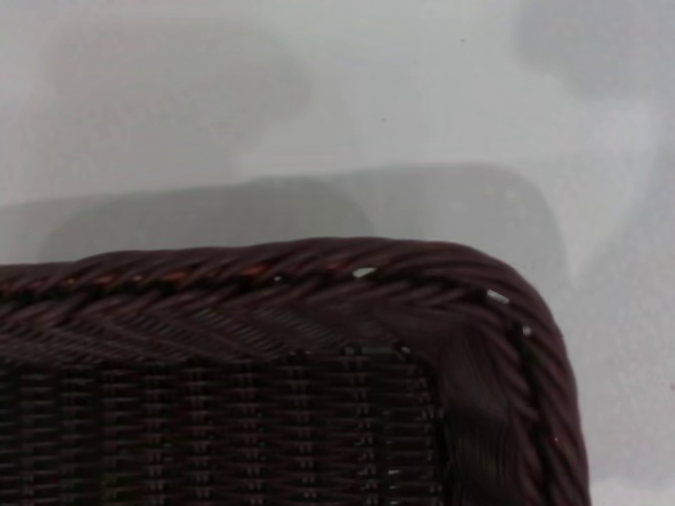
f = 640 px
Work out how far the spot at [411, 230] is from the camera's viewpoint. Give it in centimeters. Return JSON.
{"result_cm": 23.6}
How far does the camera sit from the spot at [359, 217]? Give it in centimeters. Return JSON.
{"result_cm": 23.8}
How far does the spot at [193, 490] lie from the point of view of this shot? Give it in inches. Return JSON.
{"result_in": 8.8}
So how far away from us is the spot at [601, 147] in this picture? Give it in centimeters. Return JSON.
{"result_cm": 23.0}
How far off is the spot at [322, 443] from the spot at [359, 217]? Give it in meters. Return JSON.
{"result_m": 0.082}
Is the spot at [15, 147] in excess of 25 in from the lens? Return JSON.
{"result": false}
